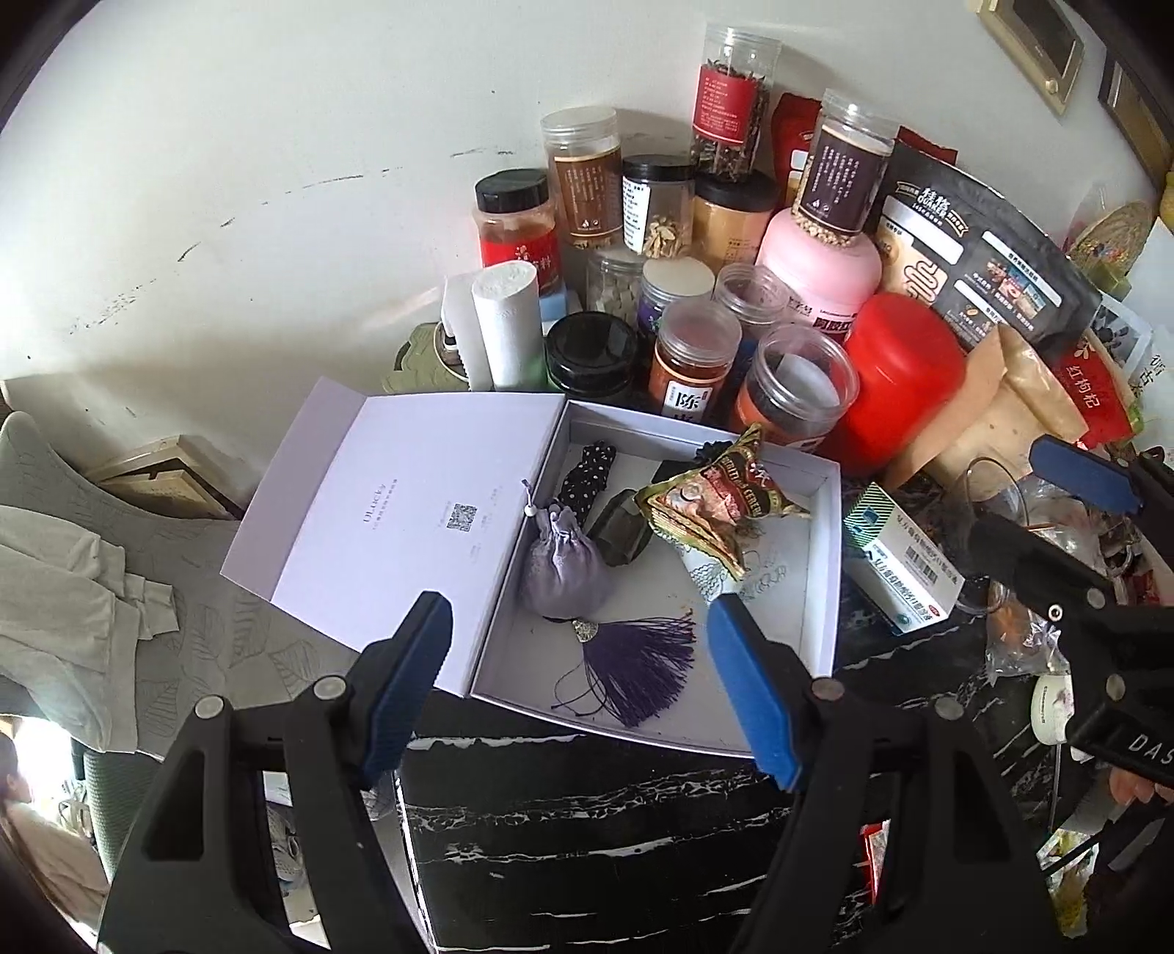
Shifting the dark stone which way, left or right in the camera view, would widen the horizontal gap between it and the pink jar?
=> left
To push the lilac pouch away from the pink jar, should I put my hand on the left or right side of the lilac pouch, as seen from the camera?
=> right
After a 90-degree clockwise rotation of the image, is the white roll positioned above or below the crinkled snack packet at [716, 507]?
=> above
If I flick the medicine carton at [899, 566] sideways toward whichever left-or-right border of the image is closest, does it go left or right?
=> right
